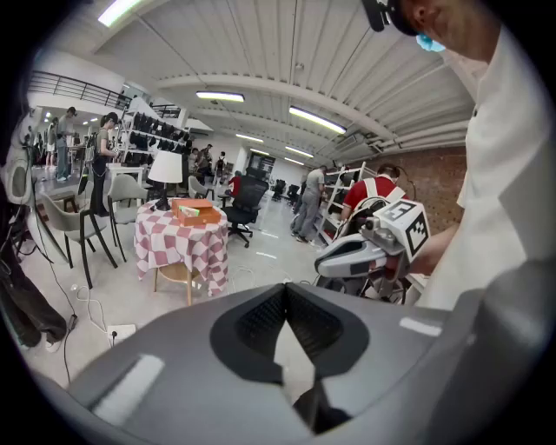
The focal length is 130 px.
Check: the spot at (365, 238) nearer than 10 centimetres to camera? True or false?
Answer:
false
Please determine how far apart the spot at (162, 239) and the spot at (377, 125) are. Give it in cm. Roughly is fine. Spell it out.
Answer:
three hundred forty-eight centimetres
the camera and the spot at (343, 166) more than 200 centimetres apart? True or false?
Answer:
true
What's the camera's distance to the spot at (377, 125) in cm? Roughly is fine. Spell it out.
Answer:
one hundred eighty-eight centimetres
